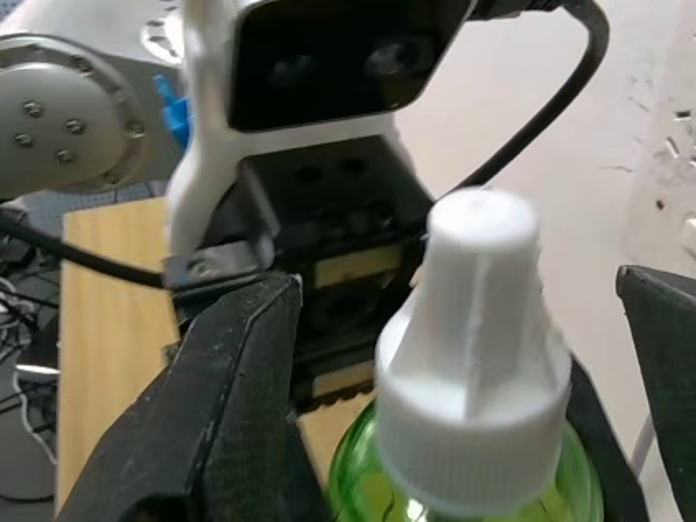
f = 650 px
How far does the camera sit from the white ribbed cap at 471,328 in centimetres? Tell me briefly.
It's 8.0 cm away.
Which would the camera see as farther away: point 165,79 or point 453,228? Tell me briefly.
Point 165,79 lies farther out.
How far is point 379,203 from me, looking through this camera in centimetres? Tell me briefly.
Maybe 14.2 cm.
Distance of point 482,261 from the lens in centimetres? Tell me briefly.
Around 7.6 cm.
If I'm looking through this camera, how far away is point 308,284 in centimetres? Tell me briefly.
Its depth is about 14.0 cm.
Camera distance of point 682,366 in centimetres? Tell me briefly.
It's 8.0 cm away.
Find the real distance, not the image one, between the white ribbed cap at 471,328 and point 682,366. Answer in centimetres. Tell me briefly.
approx 2.8 cm
